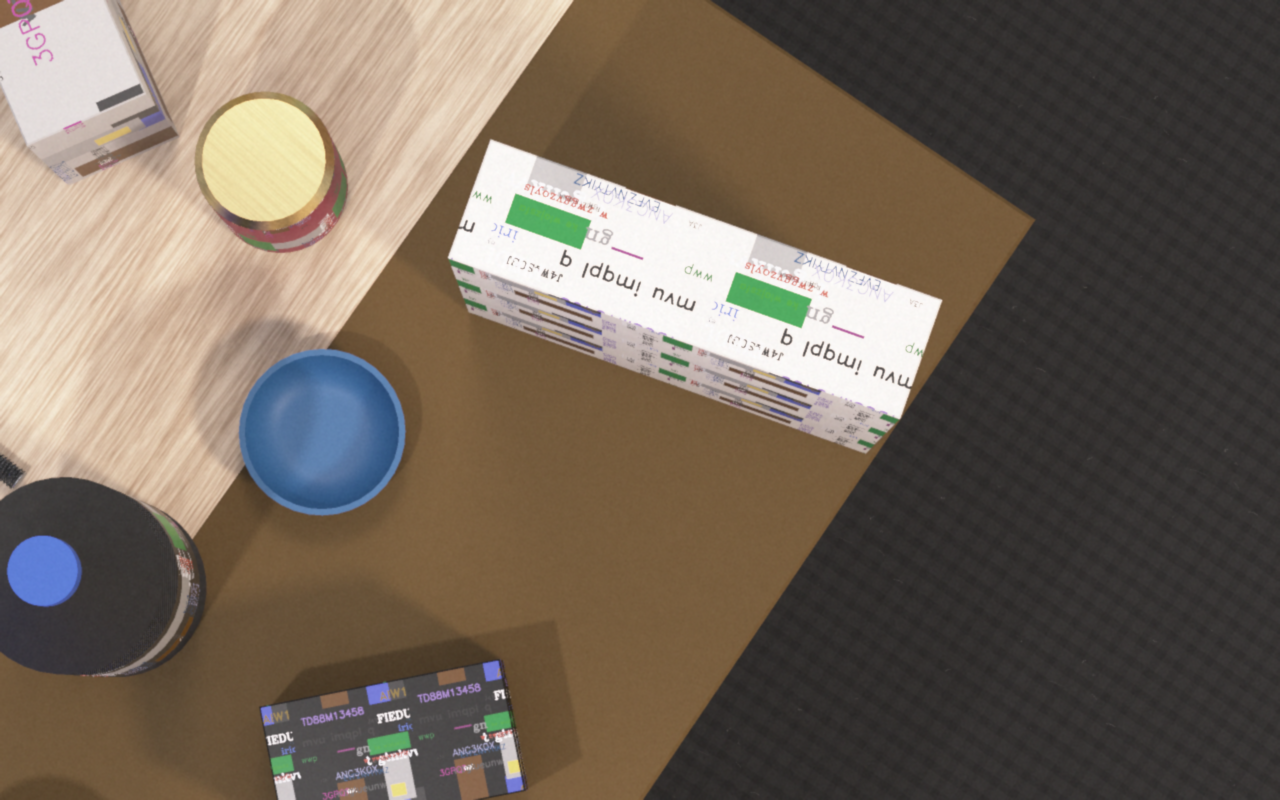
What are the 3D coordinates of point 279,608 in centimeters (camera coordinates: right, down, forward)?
(-17.8, 10.3, 238.4)

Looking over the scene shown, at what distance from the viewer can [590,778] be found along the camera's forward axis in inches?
93.68

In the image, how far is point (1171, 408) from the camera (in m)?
3.044

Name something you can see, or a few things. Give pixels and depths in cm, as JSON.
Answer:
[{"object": "bowl", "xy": [322, 432], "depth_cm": 238.5}]

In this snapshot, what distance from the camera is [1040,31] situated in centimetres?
305.9

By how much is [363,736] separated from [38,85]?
1.143ft

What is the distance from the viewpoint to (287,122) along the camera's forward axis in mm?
2275

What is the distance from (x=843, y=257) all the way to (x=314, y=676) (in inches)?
13.14

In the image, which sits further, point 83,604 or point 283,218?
point 283,218

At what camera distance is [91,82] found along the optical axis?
87.64 inches

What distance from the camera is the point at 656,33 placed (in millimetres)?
2403

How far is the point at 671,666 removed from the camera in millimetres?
2383

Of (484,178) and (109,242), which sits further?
(109,242)

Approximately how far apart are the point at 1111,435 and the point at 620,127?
73.0 cm

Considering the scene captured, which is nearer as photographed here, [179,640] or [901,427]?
[179,640]

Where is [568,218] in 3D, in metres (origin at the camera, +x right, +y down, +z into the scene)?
(-0.031, -0.079, 2.101)

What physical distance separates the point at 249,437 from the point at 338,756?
0.560 ft

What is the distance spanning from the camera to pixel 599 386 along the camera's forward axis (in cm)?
239.2
